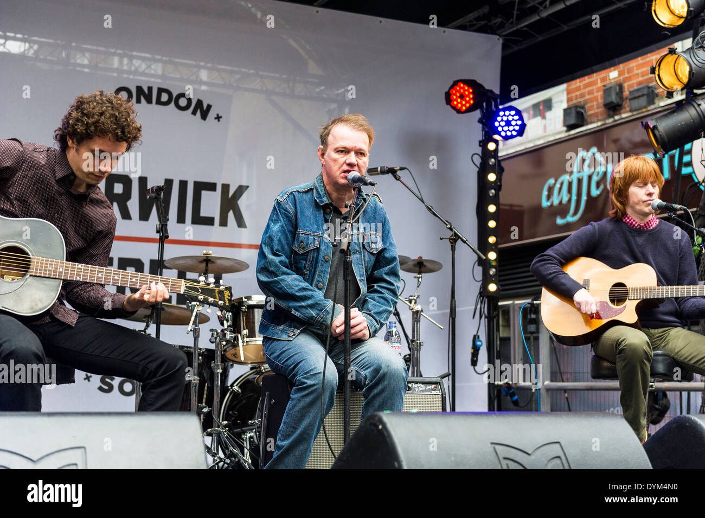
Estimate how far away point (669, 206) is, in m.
4.016
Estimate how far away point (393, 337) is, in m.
6.016
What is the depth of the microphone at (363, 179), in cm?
325.8
